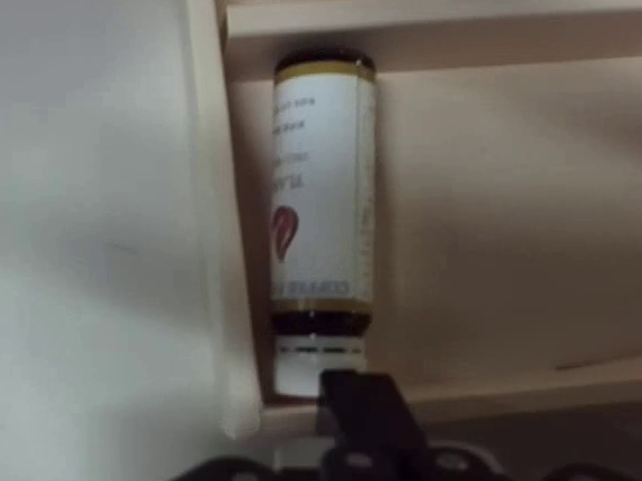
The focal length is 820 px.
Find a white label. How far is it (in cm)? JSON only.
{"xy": [335, 154], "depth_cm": 19.1}
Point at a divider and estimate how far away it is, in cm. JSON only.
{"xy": [566, 25], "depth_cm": 20.3}
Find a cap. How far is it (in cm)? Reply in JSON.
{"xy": [302, 368], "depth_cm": 19.0}
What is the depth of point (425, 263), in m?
0.209
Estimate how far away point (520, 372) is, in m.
0.211
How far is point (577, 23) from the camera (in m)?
0.203
